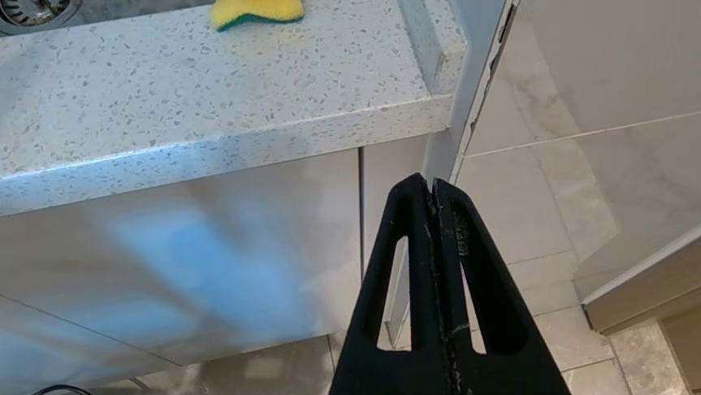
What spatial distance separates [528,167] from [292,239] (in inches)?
9.47

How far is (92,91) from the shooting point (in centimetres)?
30.8

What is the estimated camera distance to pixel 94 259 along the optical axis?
47.4 cm

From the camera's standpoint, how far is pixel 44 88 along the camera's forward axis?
31.2 cm

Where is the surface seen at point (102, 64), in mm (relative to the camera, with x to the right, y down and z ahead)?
(-145, -78, 317)

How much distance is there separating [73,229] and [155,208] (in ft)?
0.23

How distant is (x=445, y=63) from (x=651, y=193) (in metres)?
0.34

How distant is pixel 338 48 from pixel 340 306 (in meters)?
0.55

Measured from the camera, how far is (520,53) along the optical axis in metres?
0.26

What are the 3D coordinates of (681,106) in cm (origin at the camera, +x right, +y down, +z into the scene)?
(22.9, -6.3, 34.8)

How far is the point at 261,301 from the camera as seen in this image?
70.2 centimetres

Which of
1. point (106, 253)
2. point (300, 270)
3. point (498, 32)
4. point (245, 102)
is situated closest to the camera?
point (498, 32)

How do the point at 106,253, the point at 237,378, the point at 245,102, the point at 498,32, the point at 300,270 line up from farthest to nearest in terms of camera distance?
the point at 237,378
the point at 300,270
the point at 106,253
the point at 245,102
the point at 498,32

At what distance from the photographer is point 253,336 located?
0.89 meters

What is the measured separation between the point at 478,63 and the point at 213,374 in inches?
35.88

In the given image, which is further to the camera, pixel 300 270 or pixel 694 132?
pixel 300 270

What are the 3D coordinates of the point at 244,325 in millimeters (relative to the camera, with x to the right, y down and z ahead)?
(-159, 196, 803)

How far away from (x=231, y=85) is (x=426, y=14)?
0.12 m

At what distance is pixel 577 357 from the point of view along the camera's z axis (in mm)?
906

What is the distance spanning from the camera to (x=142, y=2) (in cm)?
66.5

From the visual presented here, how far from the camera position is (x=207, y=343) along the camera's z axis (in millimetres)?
853

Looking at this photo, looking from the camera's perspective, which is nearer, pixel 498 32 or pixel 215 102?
pixel 498 32

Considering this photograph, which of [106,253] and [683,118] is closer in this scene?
[683,118]
